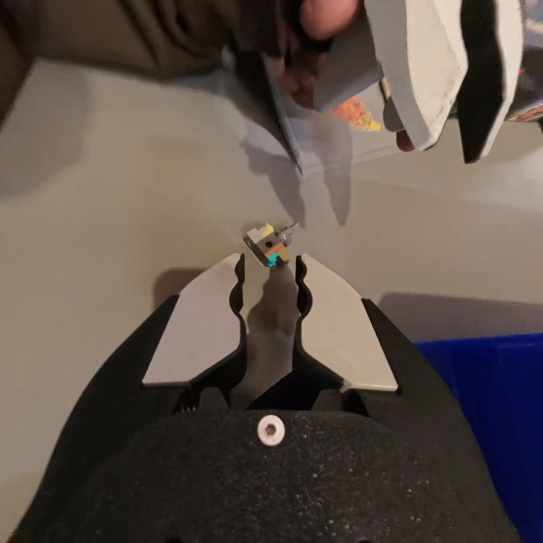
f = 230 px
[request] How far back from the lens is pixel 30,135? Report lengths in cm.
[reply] Estimated at 16.6 centimetres.
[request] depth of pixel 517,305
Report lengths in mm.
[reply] Roughly 213 millimetres from the viewpoint.
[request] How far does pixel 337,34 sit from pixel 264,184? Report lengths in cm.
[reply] ~10.6 centimetres
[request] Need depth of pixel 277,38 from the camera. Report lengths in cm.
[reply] I'd say 16.9 centimetres.
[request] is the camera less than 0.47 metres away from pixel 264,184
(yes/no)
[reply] yes
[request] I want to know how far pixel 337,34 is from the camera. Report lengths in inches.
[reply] Estimated at 4.0 inches.
